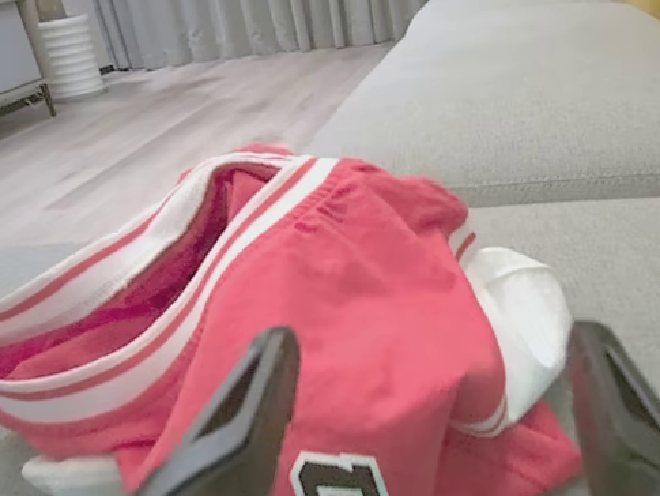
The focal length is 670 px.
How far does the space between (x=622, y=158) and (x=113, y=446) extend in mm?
505

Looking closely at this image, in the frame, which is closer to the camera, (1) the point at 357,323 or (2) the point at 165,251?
(1) the point at 357,323

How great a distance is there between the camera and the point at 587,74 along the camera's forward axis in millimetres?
779

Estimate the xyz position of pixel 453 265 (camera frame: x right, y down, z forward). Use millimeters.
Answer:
(45, 6, 241)

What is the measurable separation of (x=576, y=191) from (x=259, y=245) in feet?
1.437

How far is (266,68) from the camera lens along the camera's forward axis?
341.2 centimetres

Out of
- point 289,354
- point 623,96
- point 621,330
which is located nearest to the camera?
point 289,354

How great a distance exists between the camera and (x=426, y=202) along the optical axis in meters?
0.263

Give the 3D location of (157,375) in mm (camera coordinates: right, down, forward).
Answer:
(-56, 42, 229)

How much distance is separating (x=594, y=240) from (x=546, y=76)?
48.1 centimetres

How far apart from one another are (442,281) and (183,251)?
0.095 metres

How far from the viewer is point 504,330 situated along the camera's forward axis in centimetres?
24.4

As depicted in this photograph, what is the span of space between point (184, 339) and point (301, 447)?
7.6 cm

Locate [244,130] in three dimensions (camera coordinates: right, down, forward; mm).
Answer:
(-281, -395, 2356)

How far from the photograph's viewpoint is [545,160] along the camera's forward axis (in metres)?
0.604

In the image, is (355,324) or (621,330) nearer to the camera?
(355,324)

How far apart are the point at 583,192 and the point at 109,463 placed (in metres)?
0.475

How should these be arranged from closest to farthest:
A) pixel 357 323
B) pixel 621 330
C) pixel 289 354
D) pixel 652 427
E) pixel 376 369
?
pixel 652 427, pixel 289 354, pixel 376 369, pixel 357 323, pixel 621 330

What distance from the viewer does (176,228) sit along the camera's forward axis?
249 mm

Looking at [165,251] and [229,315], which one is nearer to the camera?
[229,315]

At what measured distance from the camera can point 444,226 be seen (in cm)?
26.9

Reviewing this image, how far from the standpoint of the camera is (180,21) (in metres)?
3.939

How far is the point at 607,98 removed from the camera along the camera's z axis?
686 mm
